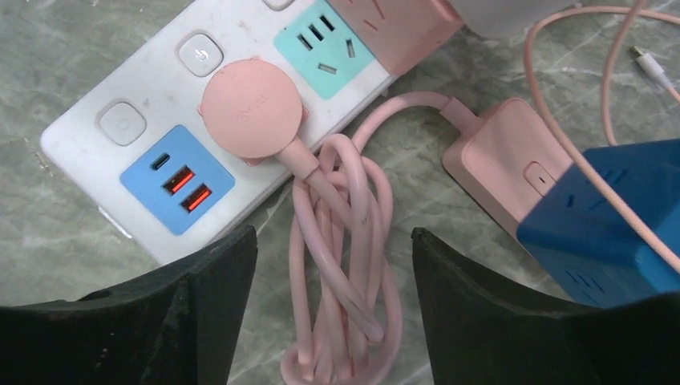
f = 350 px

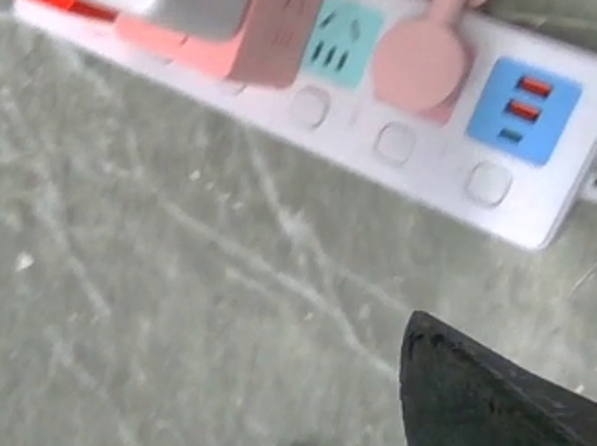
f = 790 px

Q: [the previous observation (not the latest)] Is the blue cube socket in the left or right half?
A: Left
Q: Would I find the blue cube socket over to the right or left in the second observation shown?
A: Right
